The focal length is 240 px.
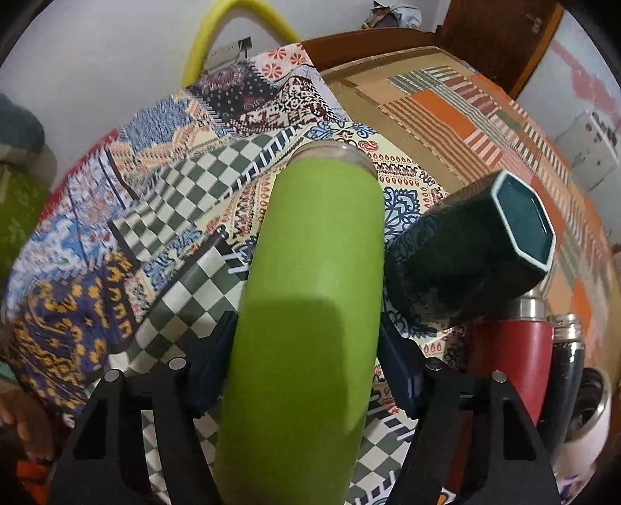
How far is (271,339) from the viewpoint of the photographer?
7.8 cm

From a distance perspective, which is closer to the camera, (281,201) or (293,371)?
(293,371)

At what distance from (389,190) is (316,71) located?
42.6 centimetres

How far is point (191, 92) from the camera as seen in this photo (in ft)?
1.02

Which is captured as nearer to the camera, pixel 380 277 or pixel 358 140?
pixel 380 277

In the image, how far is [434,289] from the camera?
0.10 metres

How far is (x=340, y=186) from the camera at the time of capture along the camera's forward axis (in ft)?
0.32

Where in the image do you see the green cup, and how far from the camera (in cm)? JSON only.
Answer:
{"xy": [310, 280], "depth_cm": 8.3}

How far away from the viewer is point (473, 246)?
76 mm

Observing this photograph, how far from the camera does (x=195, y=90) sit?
315 mm

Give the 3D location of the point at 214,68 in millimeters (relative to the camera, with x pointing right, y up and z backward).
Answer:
(-402, 851, -774)

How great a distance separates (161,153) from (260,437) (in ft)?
1.10

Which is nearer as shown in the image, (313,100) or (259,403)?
(259,403)

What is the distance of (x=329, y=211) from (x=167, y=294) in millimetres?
101

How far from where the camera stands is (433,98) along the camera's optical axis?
1.570 ft

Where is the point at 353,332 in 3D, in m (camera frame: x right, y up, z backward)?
(0.018, -0.026, -0.080)

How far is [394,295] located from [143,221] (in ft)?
0.72

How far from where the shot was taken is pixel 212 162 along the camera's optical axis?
19.4cm
